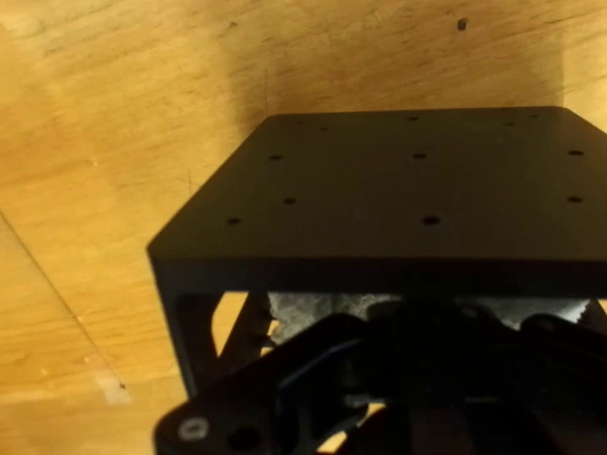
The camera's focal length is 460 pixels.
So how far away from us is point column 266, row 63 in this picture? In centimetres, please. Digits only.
21.7
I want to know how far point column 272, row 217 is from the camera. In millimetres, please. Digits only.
127
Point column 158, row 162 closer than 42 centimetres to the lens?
Yes.
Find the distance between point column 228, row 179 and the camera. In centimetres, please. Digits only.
15.6
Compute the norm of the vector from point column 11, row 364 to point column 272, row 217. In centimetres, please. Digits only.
31.3
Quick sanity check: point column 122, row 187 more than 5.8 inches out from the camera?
Yes.
